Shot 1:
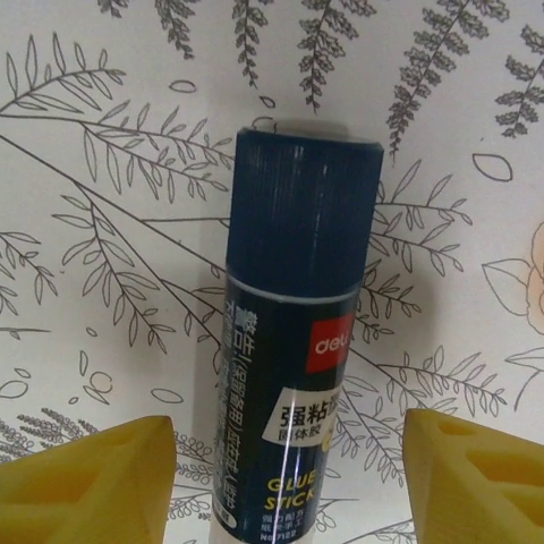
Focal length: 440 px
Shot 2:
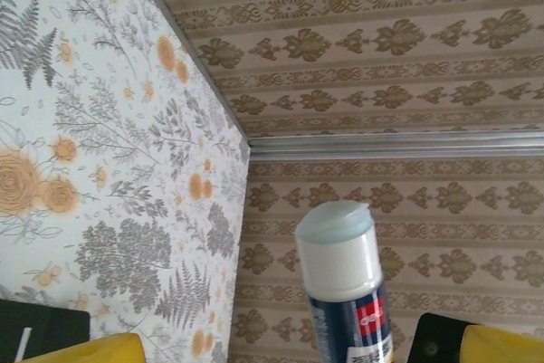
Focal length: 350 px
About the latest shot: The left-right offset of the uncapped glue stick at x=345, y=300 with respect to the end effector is 0.013 meters right.
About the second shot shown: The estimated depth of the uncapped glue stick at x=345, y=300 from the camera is 0.100 meters.
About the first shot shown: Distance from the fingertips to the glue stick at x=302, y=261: 0.043 meters.
